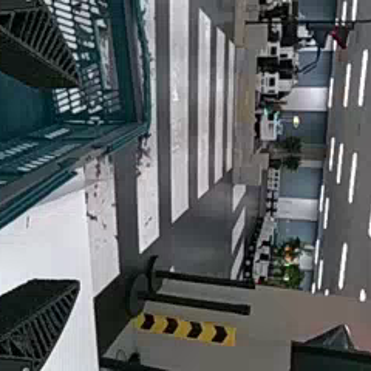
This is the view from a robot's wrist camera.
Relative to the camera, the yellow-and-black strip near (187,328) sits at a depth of 8.3 ft.
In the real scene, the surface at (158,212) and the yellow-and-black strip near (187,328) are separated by 3.2 ft, point to point.
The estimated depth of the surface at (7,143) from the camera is 1.4 ft.
